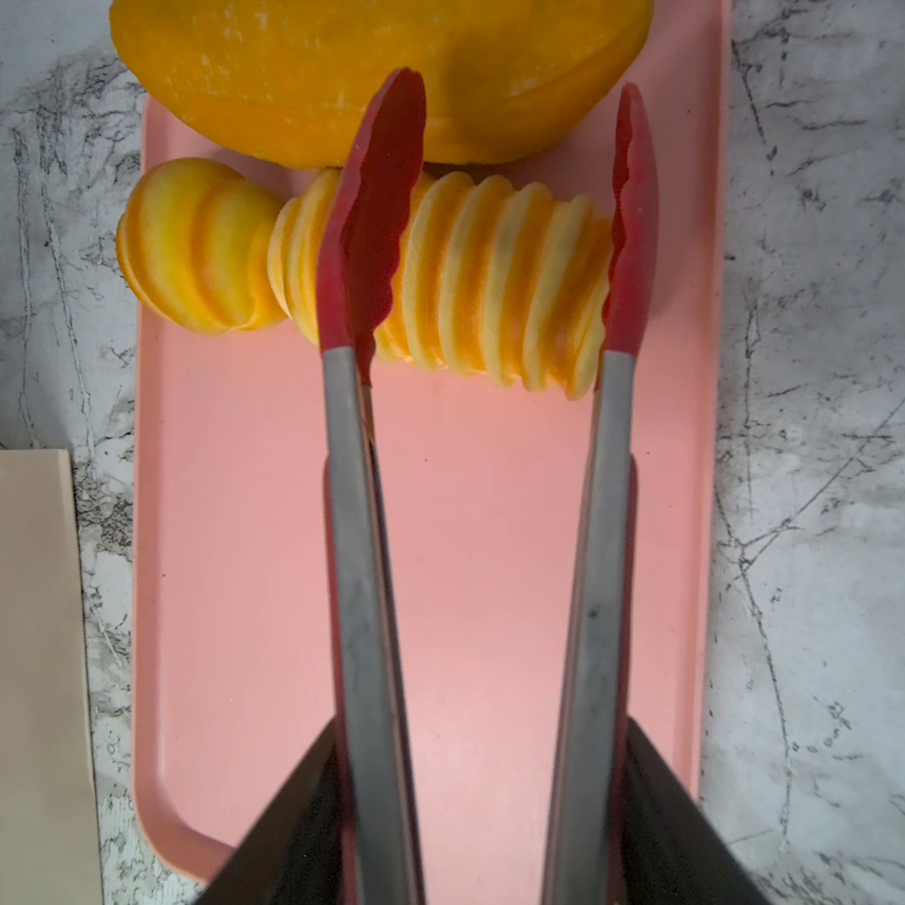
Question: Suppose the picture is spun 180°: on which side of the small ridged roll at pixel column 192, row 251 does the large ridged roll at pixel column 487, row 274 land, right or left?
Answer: left

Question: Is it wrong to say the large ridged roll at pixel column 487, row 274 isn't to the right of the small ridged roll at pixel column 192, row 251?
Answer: yes

